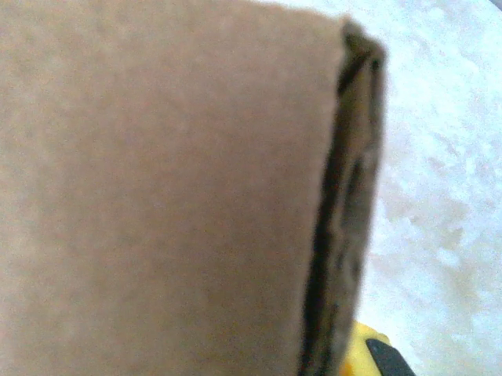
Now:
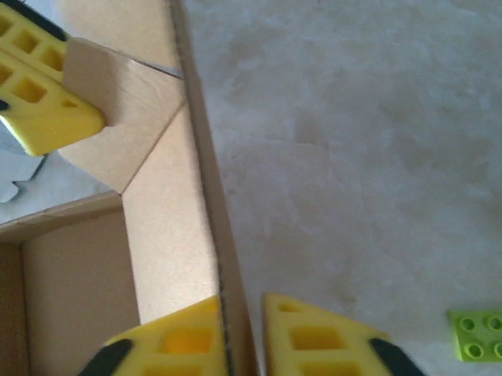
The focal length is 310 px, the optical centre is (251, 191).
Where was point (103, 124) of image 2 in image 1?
moved
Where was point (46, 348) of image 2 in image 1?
out of view
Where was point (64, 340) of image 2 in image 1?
out of view
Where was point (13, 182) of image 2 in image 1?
out of view
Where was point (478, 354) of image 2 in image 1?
out of view
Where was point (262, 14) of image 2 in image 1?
out of view
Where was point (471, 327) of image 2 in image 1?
out of view
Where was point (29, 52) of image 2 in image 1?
out of view
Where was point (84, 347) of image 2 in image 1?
out of view
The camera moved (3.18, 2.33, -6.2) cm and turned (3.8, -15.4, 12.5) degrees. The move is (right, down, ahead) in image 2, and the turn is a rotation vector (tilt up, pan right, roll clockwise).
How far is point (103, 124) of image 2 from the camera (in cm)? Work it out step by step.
Same point in image 1: it moved, so can't triangulate
Estimated depth ≈ 15.0 cm
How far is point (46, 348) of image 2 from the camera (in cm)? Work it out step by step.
Same point in image 1: out of view, so can't triangulate
Estimated depth ≈ 27.9 cm
